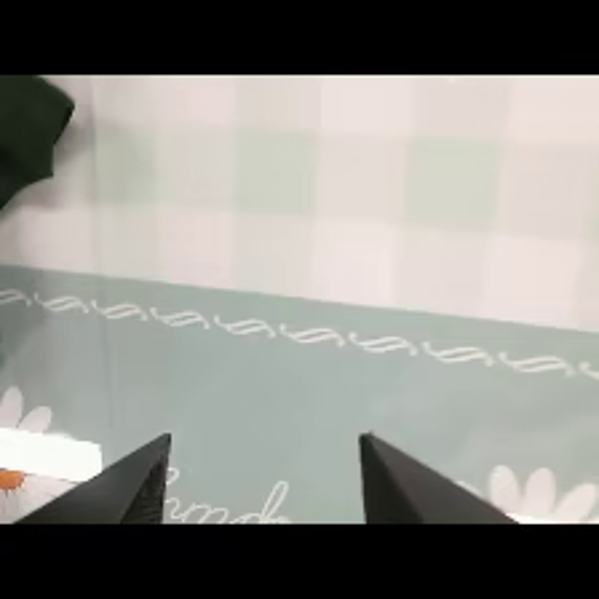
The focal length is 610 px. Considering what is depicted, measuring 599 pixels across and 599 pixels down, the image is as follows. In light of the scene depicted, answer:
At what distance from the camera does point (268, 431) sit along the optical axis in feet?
1.127

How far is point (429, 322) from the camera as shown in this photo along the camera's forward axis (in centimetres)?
30.0

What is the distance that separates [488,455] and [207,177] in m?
0.202

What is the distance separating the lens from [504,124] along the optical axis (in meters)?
0.268

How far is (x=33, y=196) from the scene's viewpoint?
0.335 metres

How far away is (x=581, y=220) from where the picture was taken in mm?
272

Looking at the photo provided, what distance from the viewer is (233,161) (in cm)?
30.1

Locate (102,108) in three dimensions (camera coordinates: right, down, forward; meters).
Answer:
(-0.079, -0.114, 0.310)

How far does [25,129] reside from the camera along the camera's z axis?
312 mm

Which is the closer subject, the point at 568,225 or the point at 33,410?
the point at 568,225

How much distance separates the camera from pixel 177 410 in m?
0.355

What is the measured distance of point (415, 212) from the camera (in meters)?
0.287

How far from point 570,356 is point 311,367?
0.124m

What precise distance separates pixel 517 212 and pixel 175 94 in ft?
0.559

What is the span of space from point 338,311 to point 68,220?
15.5cm

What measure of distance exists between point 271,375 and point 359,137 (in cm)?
13.0

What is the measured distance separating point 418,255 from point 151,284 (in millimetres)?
142

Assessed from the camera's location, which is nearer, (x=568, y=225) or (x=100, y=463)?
(x=568, y=225)

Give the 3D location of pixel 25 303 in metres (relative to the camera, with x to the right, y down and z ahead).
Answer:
(-0.137, -0.017, 0.359)

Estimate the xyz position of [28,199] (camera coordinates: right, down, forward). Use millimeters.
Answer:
(-127, -74, 337)
